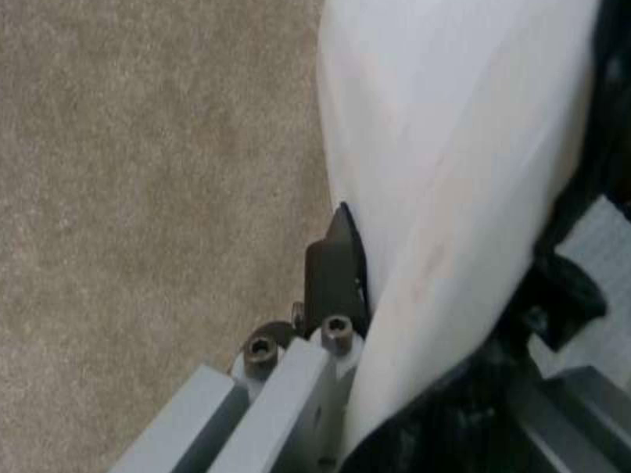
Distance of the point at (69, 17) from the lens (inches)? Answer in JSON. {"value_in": 12.8}
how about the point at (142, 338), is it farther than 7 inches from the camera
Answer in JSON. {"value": true}
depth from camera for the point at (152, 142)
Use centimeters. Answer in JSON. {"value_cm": 36.3}
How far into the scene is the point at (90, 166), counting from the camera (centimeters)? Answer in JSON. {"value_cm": 33.7}
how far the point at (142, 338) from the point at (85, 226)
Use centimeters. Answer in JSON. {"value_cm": 9.1}
